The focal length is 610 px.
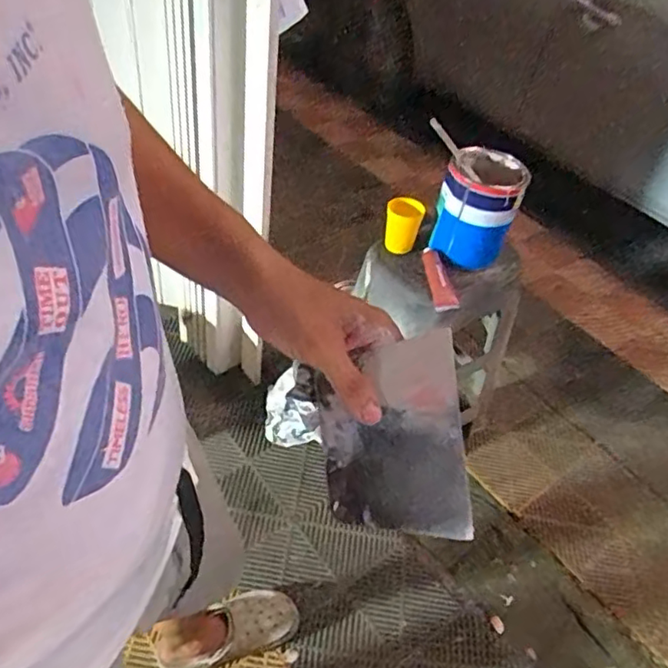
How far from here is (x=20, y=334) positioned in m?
0.272

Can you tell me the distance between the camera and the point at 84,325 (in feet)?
1.050

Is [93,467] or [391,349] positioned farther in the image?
[391,349]

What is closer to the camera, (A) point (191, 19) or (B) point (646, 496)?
(A) point (191, 19)

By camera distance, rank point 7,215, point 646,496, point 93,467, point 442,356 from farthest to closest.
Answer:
point 646,496
point 442,356
point 93,467
point 7,215

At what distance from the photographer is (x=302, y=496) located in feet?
5.044

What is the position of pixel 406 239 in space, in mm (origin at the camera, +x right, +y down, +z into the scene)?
(159, -208, 1328)

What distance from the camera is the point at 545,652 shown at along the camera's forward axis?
1381 millimetres

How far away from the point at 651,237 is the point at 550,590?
1693 mm

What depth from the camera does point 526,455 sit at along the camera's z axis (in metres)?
1.860

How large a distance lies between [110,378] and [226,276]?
0.135 meters

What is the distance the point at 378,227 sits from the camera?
263.9 centimetres

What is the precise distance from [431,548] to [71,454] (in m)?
1.343

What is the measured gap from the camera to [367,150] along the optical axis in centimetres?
283.9

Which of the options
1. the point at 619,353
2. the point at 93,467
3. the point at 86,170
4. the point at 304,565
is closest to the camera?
the point at 86,170

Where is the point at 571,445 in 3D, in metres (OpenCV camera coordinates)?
(0.725, 0.341, 1.850)

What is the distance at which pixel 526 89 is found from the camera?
2.534m

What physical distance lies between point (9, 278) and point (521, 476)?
1.746 meters

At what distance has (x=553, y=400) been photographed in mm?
1957

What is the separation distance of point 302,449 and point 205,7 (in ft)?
3.353

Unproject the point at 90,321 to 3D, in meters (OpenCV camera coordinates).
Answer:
(-0.130, -0.007, 0.323)

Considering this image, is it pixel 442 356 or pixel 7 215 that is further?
pixel 442 356

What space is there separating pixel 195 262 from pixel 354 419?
17.4 centimetres
